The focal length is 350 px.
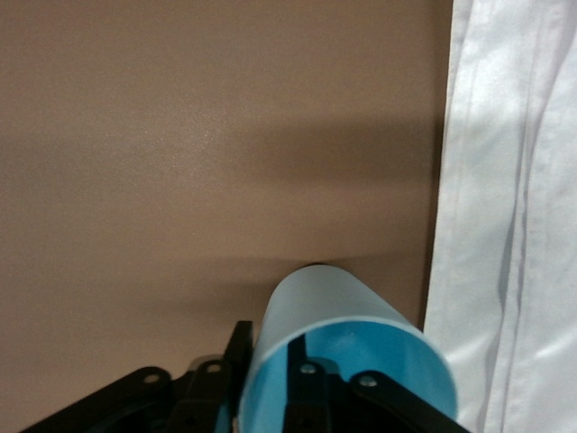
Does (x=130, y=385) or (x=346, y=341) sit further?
(x=346, y=341)

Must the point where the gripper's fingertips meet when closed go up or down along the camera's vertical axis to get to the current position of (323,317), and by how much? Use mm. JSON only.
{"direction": "up", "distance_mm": 29}

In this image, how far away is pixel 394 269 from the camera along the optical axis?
194 mm

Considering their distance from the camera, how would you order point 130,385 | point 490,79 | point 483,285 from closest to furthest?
point 130,385
point 490,79
point 483,285

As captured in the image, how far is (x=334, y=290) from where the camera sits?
0.145 metres

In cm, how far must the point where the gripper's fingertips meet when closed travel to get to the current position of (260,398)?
2.1

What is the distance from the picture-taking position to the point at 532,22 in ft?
0.539

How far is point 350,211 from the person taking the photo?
0.188m

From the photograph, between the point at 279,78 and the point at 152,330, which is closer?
the point at 279,78

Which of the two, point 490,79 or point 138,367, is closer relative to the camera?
point 490,79

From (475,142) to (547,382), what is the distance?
0.148 metres

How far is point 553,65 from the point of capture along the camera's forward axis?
16.8cm

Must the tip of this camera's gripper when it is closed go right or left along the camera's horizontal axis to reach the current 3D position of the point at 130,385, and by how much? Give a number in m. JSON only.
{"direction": "left", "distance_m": 0.039}

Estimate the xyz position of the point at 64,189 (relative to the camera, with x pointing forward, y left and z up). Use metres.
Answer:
(0.190, 0.125, 0.017)

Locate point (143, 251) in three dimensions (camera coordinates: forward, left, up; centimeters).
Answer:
(19.6, 8.3, -1.7)

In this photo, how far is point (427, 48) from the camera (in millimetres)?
172

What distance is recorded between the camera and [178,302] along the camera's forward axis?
7.91 inches

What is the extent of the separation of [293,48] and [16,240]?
7.32 inches

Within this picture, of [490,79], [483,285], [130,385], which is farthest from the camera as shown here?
[483,285]

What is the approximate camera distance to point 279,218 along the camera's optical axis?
0.190 metres

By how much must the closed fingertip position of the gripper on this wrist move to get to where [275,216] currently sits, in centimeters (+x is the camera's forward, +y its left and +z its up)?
(2.6, -0.2, 6.5)

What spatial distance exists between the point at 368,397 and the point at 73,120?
191 millimetres

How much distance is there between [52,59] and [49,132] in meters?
0.037

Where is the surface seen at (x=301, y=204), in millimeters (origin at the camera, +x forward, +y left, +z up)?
(188, -5, 9)

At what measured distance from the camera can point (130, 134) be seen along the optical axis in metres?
0.184

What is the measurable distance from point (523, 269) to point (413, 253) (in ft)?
0.198
